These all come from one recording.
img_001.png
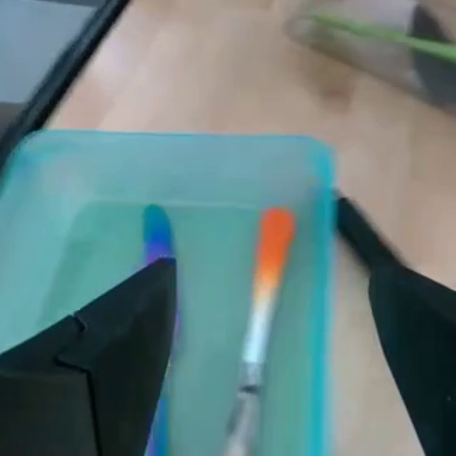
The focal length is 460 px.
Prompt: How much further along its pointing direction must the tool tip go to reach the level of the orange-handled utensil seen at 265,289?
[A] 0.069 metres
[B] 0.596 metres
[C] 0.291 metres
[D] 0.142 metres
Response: [D]

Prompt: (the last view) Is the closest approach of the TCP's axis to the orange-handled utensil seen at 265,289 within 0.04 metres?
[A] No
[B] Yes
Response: [A]

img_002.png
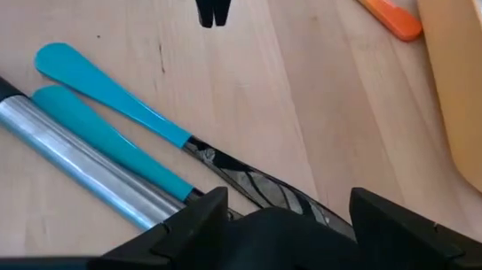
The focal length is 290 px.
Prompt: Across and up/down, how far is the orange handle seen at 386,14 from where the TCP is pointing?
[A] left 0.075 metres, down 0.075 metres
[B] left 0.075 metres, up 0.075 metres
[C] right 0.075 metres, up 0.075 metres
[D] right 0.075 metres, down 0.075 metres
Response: [C]

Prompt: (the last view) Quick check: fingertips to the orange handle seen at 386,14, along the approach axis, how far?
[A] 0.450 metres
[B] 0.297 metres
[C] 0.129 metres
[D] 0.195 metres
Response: [C]

